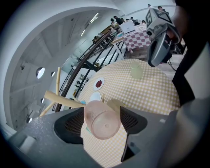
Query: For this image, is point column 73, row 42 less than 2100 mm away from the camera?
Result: no
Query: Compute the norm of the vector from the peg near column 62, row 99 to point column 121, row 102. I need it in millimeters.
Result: approx 299 mm
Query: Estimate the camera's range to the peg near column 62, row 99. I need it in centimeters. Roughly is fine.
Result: It's roughly 10 cm from the lens.
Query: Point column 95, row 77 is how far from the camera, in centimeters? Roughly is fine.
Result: I'd say 67 cm.
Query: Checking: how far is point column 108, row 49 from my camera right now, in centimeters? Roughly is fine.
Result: Point column 108, row 49 sits about 313 cm away.
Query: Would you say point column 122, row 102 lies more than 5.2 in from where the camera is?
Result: yes
